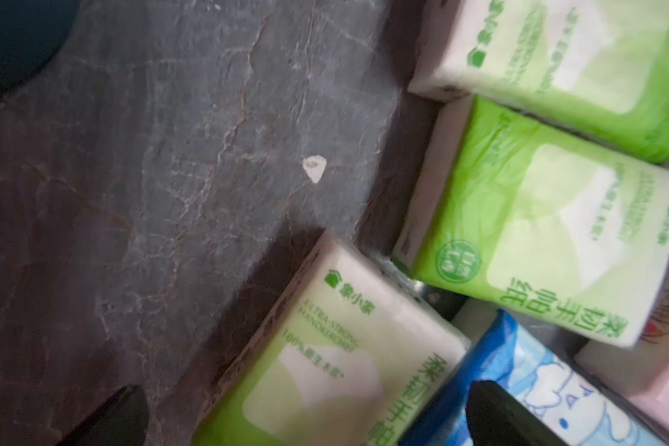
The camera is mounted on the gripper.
Prompt: Going to the light green pack at (544, 221) and then back again, does the gripper move rightward first, in the camera's view? Format: JSON
Response: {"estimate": "yes"}

Prompt: If someone wants the gripper to touch the blue pack at (510, 359), which way, left or right, should they move it in the camera's view? Format: JSON
Response: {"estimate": "right"}

Prompt: To push the blue pack at (510, 359) toward the gripper, which side of it should your hand go on, right or left, as seen from the camera? Format: JSON
Response: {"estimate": "right"}

Prompt: Suppose the image is mirrored top-to-bottom; is the blue pack at (510, 359) then positioned lower in it than the light green pack at (544, 221)? Format: JSON
Response: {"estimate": "no"}

